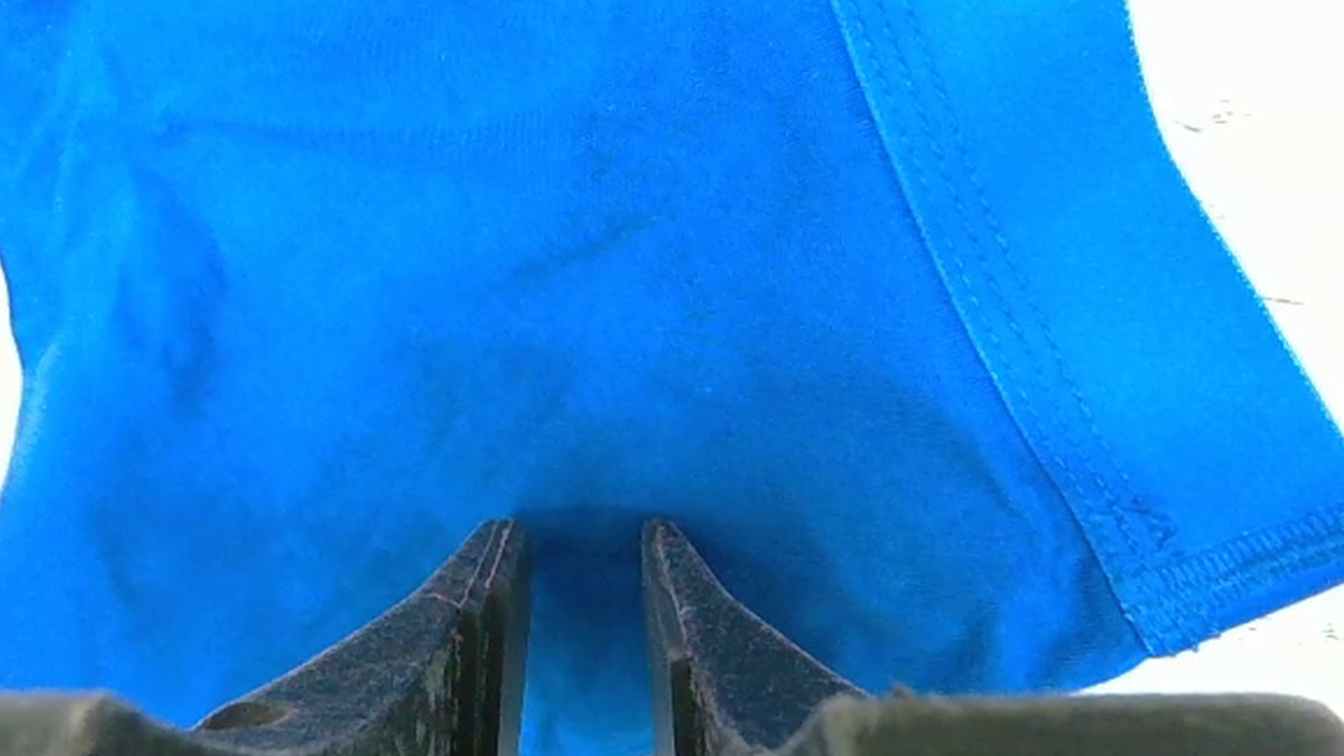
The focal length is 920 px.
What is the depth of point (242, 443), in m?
0.16
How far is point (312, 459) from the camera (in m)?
0.16
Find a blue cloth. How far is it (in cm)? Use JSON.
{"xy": [735, 198], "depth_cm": 12.7}
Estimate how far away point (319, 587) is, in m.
0.17
